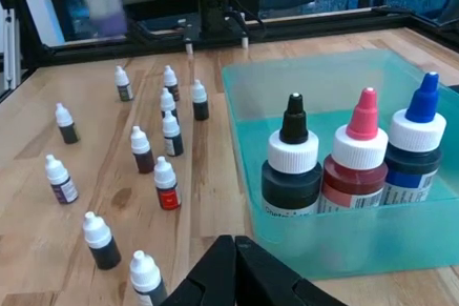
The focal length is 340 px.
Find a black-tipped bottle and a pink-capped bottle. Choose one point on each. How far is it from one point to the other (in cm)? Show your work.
Black-tipped bottle: pixel (290, 168), depth: about 18.7 cm
Pink-capped bottle: pixel (356, 168), depth: about 18.1 cm
Difference across the image: about 3.4 cm
Depth difference = 18.7 - 18.1 = 0.6 cm
Distance = sqrt(difference across the image^2 + depth difference^2) = sqrt(3.4^2 + 0.6^2) = 3.5 cm
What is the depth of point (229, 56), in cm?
61.1
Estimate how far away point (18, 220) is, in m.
0.309
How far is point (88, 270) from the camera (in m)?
0.253
